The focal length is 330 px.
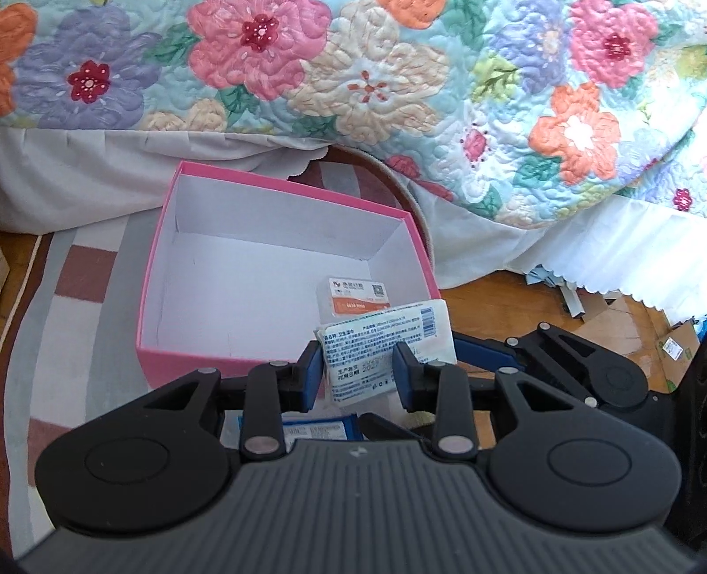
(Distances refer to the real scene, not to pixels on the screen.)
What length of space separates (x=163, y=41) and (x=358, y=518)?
1.273 ft

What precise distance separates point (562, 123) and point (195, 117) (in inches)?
18.29

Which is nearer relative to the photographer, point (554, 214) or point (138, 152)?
point (138, 152)

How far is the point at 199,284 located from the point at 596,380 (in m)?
0.37

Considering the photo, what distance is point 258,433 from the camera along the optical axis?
6.3cm

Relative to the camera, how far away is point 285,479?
5.0cm

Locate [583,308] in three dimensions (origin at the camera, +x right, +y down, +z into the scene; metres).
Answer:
(0.651, 0.104, 0.777)

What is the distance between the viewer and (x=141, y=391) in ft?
0.82

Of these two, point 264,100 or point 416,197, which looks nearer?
point 264,100

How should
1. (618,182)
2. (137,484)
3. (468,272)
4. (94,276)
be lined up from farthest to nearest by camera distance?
(468,272) → (618,182) → (94,276) → (137,484)

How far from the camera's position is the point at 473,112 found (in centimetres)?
34.6

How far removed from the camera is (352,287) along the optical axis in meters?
0.40

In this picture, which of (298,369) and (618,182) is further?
(618,182)

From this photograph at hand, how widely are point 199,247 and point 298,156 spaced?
17.4cm

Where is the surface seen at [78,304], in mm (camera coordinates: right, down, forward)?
(-292, 34, 255)

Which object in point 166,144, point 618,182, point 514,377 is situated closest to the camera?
point 514,377

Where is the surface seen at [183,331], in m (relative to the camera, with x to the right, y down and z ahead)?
(-0.178, 0.062, 0.305)

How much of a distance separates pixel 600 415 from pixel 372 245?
0.41 metres

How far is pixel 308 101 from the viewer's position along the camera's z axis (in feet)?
1.05

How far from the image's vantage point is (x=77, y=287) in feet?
0.86

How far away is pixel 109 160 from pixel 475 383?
0.39 metres

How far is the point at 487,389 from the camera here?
0.09 metres

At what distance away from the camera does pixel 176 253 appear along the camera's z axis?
349mm
